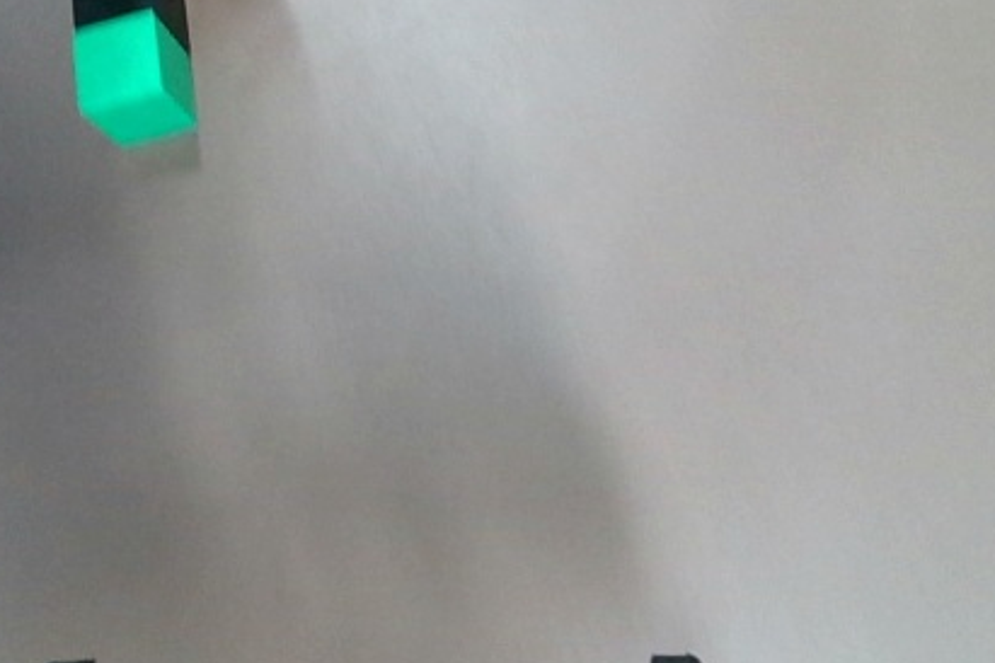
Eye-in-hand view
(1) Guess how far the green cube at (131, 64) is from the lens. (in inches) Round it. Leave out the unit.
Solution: 14
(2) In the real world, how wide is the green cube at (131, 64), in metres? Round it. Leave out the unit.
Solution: 0.05
